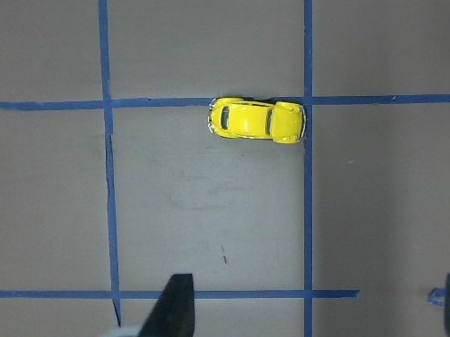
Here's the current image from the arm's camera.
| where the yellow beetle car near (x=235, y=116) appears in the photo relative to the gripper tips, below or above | above |
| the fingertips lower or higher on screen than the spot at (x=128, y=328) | higher |
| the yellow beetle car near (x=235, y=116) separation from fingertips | 31.7 centimetres |
